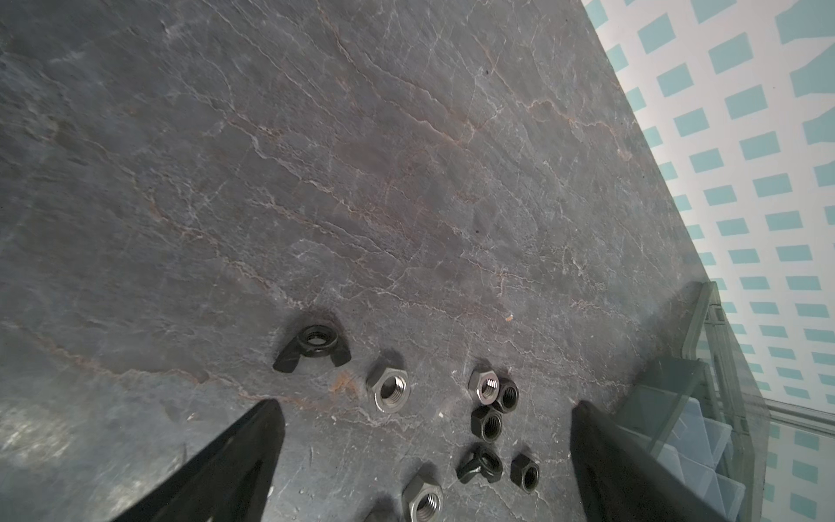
Looking at this image, would you say the larger nut at pixel (422,493) sits more than 24 cm from the gripper's fingertips in a direct line?
Answer:
no
Does the distance from the fingertips to the silver nut at pixel (389,386), in a straight line, come to at most 20 cm?
Answer:
yes
